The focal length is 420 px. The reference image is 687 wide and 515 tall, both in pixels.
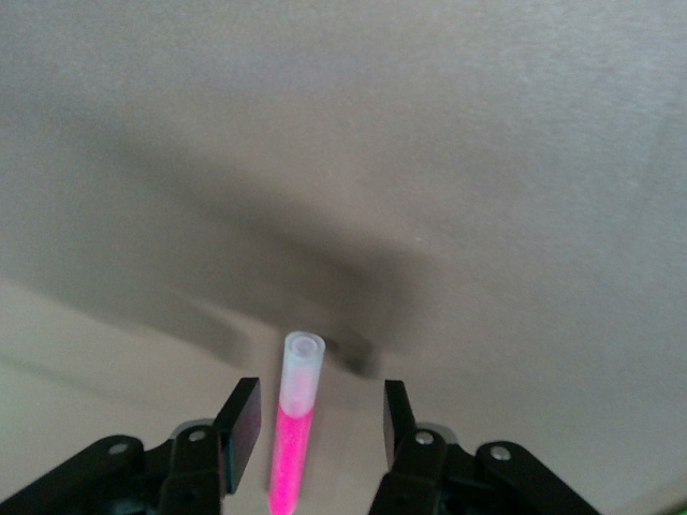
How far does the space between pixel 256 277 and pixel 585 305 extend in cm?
11.7

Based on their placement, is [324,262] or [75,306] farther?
[75,306]

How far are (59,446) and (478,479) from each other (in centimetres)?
23.7

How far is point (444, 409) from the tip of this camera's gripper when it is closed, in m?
0.056

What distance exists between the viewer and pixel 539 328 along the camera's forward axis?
152 millimetres

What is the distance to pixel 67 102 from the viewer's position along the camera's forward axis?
0.406 ft

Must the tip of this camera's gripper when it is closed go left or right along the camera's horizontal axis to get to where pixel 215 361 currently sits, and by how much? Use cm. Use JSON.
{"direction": "left", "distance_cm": 4.6}

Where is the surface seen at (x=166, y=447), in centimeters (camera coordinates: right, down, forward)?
(-5.1, 5.3, 11.8)

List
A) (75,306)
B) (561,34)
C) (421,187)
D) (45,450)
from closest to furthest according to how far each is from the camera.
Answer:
(561,34), (421,187), (75,306), (45,450)

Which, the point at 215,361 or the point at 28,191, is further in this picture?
the point at 215,361

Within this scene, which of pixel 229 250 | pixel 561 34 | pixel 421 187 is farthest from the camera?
pixel 229 250

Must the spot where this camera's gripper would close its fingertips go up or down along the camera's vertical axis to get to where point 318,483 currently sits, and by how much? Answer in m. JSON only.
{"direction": "down", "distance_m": 0.058}

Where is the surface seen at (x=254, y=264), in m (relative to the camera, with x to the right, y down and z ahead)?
(-0.033, 0.001, 0.149)

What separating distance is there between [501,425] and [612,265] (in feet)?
0.290

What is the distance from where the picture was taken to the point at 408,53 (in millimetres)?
108

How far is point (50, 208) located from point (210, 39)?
8.6 centimetres

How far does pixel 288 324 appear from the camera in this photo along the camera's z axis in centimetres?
16.3

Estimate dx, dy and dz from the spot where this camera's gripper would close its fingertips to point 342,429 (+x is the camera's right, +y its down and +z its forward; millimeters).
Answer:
(9, 17, 32)

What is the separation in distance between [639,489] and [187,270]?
0.231m

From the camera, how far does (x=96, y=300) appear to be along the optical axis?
0.549 feet

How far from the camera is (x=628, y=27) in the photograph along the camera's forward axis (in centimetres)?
10.0

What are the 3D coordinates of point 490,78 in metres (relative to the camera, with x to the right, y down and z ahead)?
(0.038, -0.048, 0.109)

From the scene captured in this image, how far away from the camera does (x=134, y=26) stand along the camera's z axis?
11.1cm

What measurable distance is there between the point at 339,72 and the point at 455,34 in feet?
0.101

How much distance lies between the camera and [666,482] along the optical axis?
0.194 metres

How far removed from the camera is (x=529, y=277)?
0.141 meters

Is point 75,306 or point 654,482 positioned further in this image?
point 654,482
